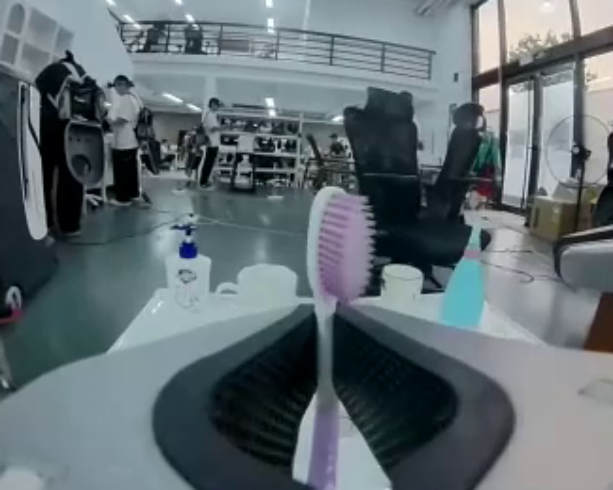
Compute the norm of the vector from the surface at x=429, y=8 to the toothbrush @ x=334, y=257. Measure in metres. Number only. -> 7.23
Is the toothbrush @ x=334, y=257 nearer the camera than the surface at x=387, y=140 is? Write 1 for yes and 0 for no. -> 1
Ranking the surface at x=429, y=8 and the surface at x=112, y=74 by distance from the camera, which comes out farther? -> surface at x=429, y=8
Range to the surface at x=540, y=262 (metres)? Number only. -> 2.13
Tell me the distance from the viewpoint to the surface at x=478, y=80. Measure in metres. Number only. -> 4.38
In this picture, how far from the camera is the surface at x=297, y=129 (metres)? Number only. -> 5.79
Tell me the distance from the camera to the surface at x=510, y=114. Measure in metres. Number only. -> 3.87
